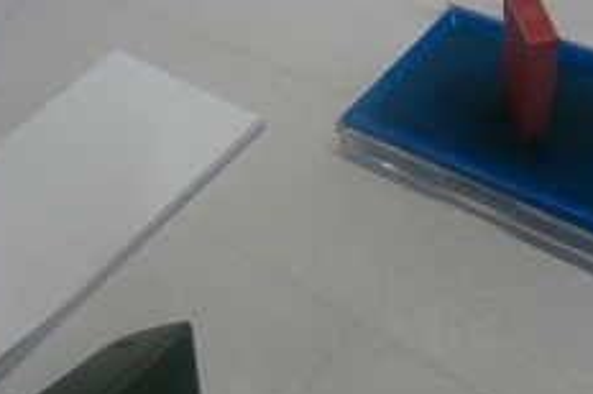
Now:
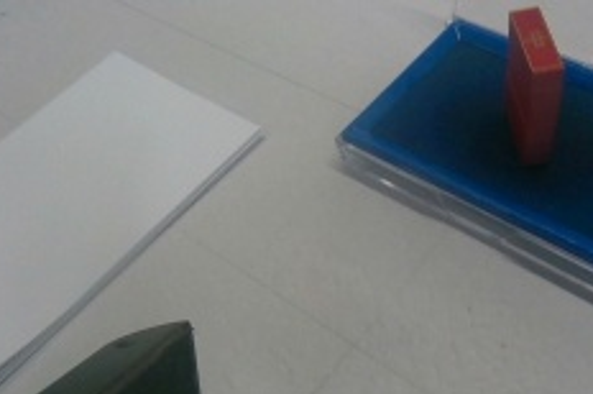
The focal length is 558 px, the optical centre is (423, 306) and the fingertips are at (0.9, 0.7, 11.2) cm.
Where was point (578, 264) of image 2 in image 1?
[581, 236]
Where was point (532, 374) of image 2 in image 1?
[538, 344]
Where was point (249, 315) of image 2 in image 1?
[253, 297]
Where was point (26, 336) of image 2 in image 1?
[32, 323]
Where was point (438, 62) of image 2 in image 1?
[434, 48]
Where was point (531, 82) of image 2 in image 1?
[527, 57]
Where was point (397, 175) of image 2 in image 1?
[398, 156]
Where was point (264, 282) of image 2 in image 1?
[267, 264]
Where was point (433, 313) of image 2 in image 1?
[436, 288]
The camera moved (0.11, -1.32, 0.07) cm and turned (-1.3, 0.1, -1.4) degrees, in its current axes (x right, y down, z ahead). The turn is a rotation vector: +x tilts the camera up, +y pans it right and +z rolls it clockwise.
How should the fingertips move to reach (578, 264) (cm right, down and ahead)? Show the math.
Match in image 1: (581, 236)
Lens distortion: small
With the camera's turn undone = (581, 236) rotated by (1.3, -0.1, 1.4) degrees = (582, 227)
Disparity in y = 227 − 264 = -37 px
Pixels from centre = 227 − 306 = -79 px
Depth = (focal length × move down − pixels from centre × move ahead) / disparity = (558 × (-1.32) − (-79) × 0.07) / (-37) = (-736.56 − (-5.53)) / (-37) = -731.03 / (-37) = 19.8 cm
Right of the camera = (x − centre x) × depth / focal length = (578 − 423) × 19.8 / 558 = 5.5 cm
Down from the camera = (y − centre y) × depth / focal length = (264 − 306) × 19.8 / 558 = -1.5 cm
Offset = (right, down, depth) − fingertips = (5.5, -1.5, 19.8) − (0.9, 0.7, 11.2) = (4.6, -2.2, 8.6) cm
If I closed now, would that point be between the fingertips? no
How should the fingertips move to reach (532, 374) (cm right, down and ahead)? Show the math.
Match in image 1: (538, 344)
Lens distortion: small
With the camera's turn undone = (538, 344) rotated by (1.3, -0.1, 1.4) degrees = (536, 334)
Disparity in y = 334 − 374 = -40 px
Pixels from centre = 334 − 306 = 28 px
Depth = (focal length × move down − pixels from centre × move ahead) / disparity = (558 × (-1.32) − 28 × 0.07) / (-40) = (-736.56 − 1.96) / (-40) = -738.52 / (-40) = 18.5 cm
Right of the camera = (x − centre x) × depth / focal length = (532 − 423) × 18.5 / 558 = 3.6 cm
Down from the camera = (y − centre y) × depth / focal length = (374 − 306) × 18.5 / 558 = 2.3 cm
Offset = (right, down, depth) − fingertips = (3.6, 2.3, 18.5) − (0.9, 0.7, 11.2) = (2.7, 1.6, 7.3) cm
If I closed now, would that point be between the fingertips? no
